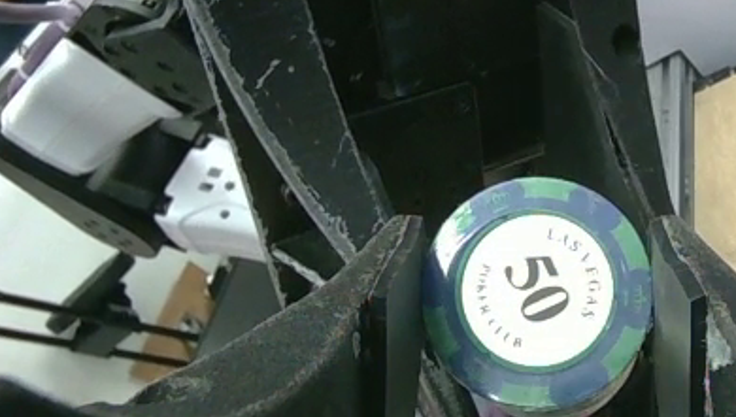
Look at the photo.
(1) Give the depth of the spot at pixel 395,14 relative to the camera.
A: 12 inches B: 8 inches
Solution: B: 8 inches
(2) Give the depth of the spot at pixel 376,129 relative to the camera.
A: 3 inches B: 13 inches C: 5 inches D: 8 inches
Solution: D: 8 inches
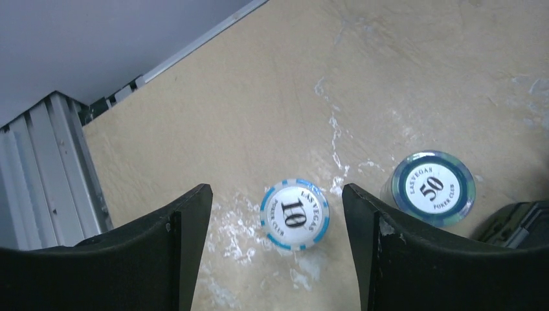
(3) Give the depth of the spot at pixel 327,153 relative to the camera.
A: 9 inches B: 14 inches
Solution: A: 9 inches
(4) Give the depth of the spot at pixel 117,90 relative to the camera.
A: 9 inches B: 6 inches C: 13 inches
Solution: C: 13 inches
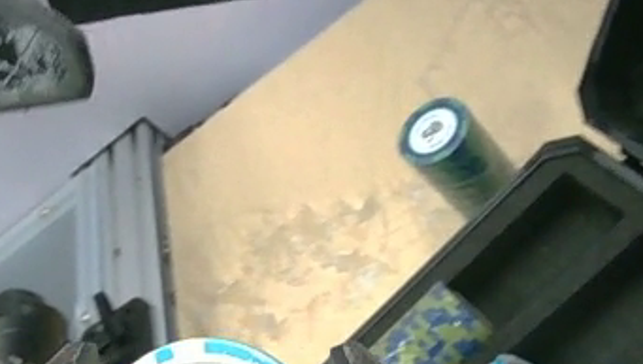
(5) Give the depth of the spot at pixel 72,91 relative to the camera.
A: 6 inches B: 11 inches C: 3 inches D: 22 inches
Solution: A: 6 inches
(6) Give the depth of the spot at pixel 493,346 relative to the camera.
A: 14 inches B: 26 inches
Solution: A: 14 inches
